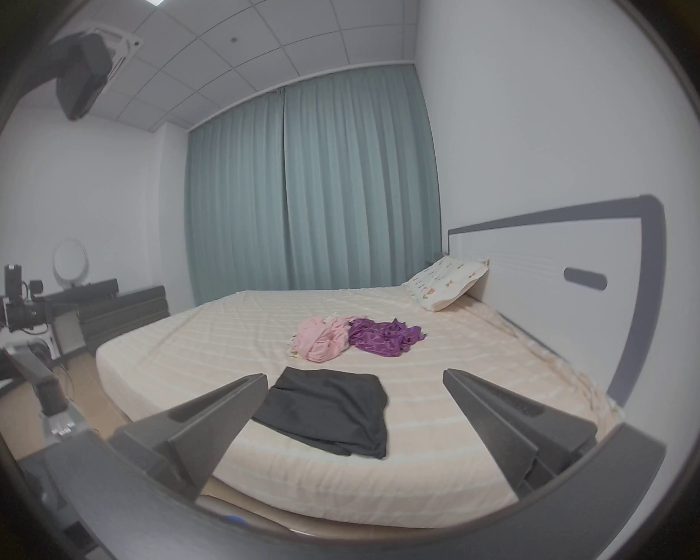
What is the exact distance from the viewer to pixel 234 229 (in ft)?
6.92

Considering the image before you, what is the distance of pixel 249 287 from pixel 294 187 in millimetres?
1296

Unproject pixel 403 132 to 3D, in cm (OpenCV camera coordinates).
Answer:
(54.1, -150.1, 162.5)

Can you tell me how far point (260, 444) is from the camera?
0.29m

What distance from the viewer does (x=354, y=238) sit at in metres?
1.91

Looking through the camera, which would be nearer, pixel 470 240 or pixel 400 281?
pixel 470 240

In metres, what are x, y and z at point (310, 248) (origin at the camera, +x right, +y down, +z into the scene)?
(-0.414, -0.330, 1.992)

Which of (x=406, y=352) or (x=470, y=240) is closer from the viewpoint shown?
(x=406, y=352)

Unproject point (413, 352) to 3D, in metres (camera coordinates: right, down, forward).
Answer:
(0.218, 0.247, 0.617)

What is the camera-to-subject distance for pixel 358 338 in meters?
0.70

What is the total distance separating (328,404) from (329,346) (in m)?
0.25

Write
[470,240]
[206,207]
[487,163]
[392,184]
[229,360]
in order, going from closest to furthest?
[229,360] < [487,163] < [470,240] < [392,184] < [206,207]

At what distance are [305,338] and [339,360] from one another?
0.452ft

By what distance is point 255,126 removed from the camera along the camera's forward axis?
184.0 centimetres

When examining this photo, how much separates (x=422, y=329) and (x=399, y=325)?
0.11 meters

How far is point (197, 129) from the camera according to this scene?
1954mm

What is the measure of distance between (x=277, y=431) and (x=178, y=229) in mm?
3083

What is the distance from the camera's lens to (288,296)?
1579 millimetres

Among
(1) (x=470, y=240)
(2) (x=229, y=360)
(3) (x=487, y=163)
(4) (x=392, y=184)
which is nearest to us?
(2) (x=229, y=360)

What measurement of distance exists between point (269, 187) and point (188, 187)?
1495mm

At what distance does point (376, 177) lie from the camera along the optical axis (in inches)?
69.37

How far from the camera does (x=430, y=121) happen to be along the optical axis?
1508mm
